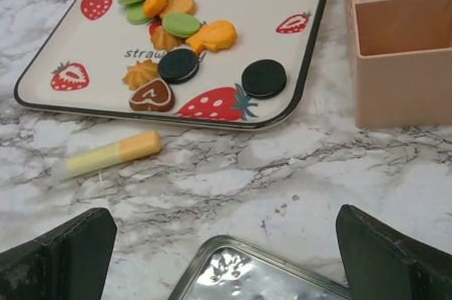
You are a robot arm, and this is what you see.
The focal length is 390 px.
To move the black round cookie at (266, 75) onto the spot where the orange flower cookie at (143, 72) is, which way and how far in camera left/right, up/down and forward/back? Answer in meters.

left: 0.13 / up: 0.01 / forward: 0.05

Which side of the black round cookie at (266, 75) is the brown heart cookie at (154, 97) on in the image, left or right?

left

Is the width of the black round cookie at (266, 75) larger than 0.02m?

Yes

